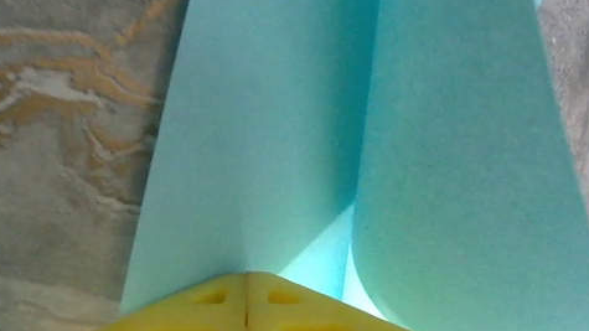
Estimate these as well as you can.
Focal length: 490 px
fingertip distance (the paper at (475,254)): 4.4 centimeters.
